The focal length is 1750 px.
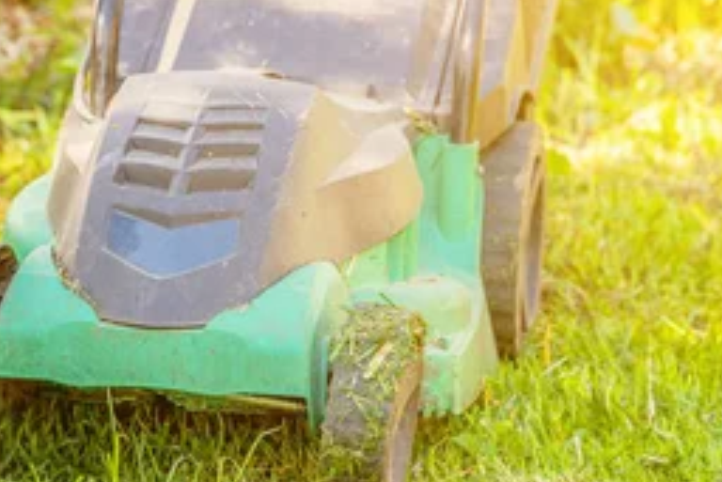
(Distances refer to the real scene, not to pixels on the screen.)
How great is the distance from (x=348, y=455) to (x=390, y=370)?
113 mm

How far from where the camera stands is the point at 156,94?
2336 millimetres

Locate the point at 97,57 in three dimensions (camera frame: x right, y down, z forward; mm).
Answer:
(-394, -273, 2647)

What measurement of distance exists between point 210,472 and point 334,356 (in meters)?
0.36

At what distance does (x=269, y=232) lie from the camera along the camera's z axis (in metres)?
2.16

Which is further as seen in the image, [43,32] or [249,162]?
[43,32]

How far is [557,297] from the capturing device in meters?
3.15

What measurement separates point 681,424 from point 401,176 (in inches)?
22.4

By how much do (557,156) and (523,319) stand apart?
0.91m

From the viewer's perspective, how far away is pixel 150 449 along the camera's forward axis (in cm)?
239

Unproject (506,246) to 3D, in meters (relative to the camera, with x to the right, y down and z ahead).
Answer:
(0.22, 0.01, 2.66)

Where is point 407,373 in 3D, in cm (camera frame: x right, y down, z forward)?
(6, 16, 211)

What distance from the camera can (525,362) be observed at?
2779 mm

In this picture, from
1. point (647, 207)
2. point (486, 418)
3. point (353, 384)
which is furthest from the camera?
point (647, 207)

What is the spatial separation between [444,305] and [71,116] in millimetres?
651

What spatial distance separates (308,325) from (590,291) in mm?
1191

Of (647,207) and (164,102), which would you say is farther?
(647,207)

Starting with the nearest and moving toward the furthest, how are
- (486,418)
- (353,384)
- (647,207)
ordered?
(353,384)
(486,418)
(647,207)

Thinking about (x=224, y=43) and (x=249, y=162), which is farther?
(x=224, y=43)

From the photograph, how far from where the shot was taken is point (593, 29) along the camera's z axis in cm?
446

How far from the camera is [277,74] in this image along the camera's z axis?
2.49 m

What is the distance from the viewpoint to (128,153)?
2242 millimetres

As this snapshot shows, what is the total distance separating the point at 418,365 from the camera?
7.11ft
